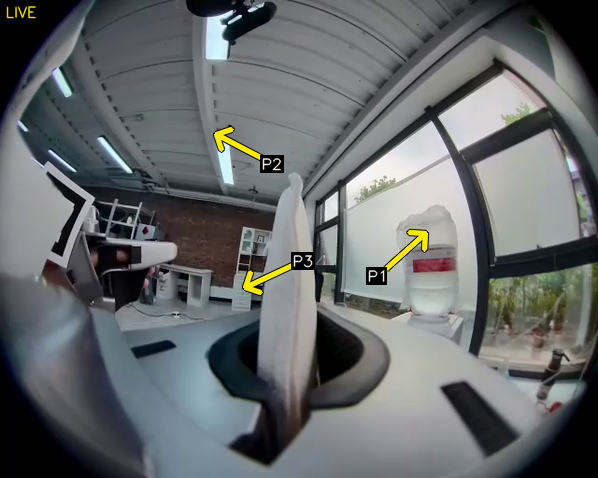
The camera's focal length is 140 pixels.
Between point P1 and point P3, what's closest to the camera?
point P1
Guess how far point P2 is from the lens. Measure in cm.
167
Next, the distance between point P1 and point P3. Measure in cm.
301
